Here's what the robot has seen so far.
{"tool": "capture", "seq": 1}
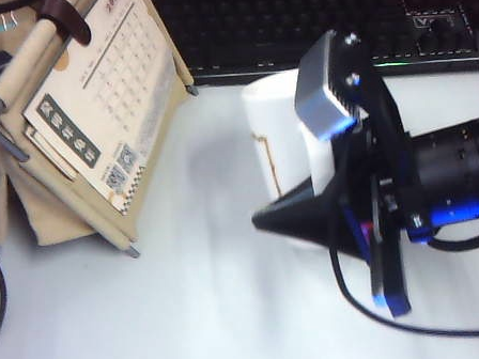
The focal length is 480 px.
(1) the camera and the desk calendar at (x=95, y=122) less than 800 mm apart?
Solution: yes
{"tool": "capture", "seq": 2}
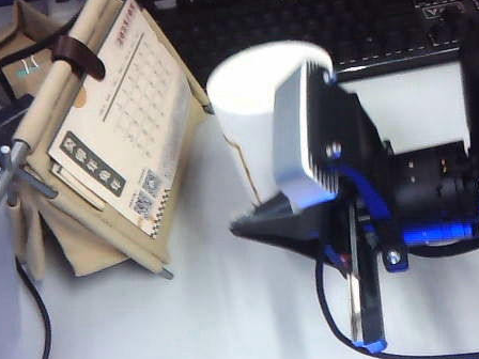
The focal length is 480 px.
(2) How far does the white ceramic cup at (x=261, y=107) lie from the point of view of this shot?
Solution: 301 mm
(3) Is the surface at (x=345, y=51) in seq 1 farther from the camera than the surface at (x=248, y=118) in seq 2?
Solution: no
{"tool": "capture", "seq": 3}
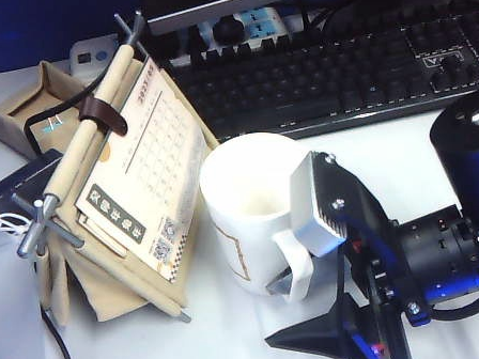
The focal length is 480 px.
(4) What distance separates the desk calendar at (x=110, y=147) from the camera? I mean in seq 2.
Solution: 368 mm
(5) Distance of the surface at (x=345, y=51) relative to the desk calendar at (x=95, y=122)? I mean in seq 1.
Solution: 196 mm
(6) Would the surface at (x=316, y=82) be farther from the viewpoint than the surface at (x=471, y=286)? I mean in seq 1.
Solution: no
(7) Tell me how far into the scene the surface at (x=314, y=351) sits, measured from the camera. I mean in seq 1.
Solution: 357 mm
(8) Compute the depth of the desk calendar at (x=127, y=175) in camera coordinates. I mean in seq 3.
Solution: 387 mm
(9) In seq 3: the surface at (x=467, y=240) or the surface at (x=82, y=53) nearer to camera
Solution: the surface at (x=467, y=240)
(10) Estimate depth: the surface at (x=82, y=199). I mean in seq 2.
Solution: 345 mm
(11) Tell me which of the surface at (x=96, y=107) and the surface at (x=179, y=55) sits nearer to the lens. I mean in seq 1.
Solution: the surface at (x=96, y=107)
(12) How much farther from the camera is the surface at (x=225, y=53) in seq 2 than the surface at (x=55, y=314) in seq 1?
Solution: 135 mm
